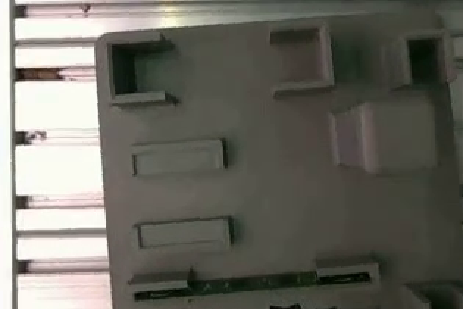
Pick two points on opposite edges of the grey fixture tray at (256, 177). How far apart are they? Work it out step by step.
Real size ≈ 21.7 cm
Edges: (105, 206), (458, 177)
Apparent size = sqrt((458 - 105)^2 + (206 - 177)^2) = 354 px
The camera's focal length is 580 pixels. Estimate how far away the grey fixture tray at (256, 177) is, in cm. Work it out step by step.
Distance = focal length * real size / apparent size = 580 * 21.7 / 354 = 35.6 cm
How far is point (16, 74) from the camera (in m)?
0.365
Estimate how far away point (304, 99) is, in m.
0.357
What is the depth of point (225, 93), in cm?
35.5
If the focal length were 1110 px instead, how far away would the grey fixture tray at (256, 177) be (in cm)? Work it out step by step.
Distance = focal length * real size / apparent size = 1110 * 21.7 / 354 = 68.0 cm
